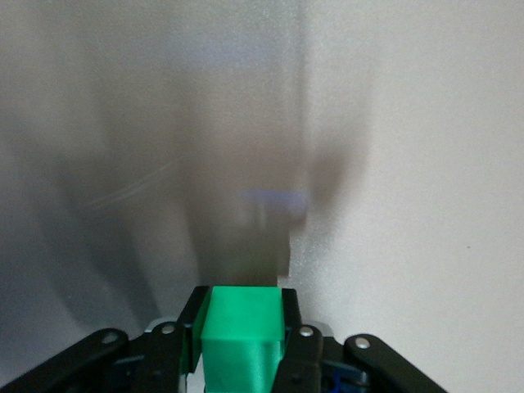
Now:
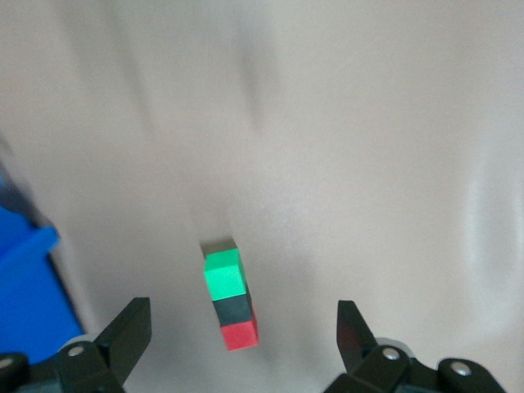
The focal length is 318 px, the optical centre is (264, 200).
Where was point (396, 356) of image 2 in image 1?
on the gripper
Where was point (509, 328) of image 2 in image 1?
out of view
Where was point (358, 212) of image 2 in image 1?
[511, 276]
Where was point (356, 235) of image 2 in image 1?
[489, 311]
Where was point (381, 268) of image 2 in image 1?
[509, 368]
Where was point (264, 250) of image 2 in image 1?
[322, 307]
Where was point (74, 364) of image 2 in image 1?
on the gripper
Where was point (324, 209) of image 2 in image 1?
[454, 260]
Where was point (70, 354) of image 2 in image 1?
on the gripper
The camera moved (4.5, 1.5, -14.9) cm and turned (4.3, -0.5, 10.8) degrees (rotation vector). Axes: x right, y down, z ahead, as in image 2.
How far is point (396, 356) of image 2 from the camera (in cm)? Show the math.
In image 1: it moves with the camera, so can't triangulate
Depth by eye ≈ 10.3 cm
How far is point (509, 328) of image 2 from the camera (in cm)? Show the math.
In image 1: out of view, so can't triangulate
Depth by eye ≈ 35.9 cm
